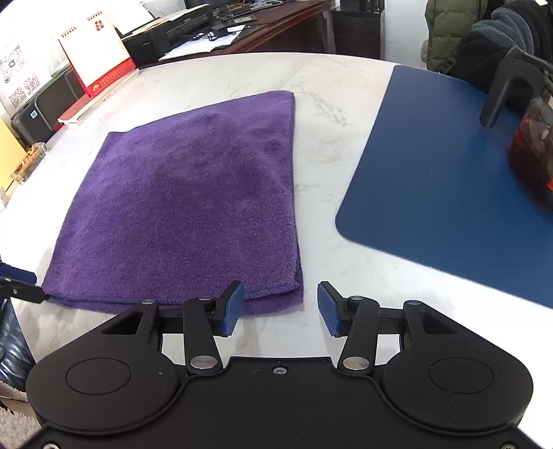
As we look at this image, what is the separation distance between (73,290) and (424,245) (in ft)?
1.157

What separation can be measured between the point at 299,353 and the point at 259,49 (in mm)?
993

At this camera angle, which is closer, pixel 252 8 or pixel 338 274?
pixel 338 274

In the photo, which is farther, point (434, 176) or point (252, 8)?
point (252, 8)

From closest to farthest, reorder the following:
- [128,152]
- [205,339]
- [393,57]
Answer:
[205,339] < [128,152] < [393,57]

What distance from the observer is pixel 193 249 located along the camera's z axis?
8.56 inches

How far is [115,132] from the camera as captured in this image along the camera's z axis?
37.8cm

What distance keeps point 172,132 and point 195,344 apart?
349 mm

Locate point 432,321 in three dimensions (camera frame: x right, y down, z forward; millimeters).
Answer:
(54, 33, 75)

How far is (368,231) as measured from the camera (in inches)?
7.98

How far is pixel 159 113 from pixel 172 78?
0.184 meters

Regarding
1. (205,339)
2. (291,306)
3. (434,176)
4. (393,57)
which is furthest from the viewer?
(393,57)

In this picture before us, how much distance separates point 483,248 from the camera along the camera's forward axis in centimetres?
17.1

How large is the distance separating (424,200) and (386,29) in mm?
1772

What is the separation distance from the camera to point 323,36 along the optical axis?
4.555 feet

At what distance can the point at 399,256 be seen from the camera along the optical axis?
18.6 cm

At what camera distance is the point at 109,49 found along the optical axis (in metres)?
0.504

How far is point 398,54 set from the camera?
4.458 ft

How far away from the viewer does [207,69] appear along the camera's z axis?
1.610 ft

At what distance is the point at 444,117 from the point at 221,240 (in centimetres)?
31.7

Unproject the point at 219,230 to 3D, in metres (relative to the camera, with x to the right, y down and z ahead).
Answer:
(-0.052, 0.002, 0.224)

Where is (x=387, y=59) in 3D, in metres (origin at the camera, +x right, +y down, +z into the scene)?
(0.765, -1.190, 1.437)

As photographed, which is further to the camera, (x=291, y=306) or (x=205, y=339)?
(x=291, y=306)
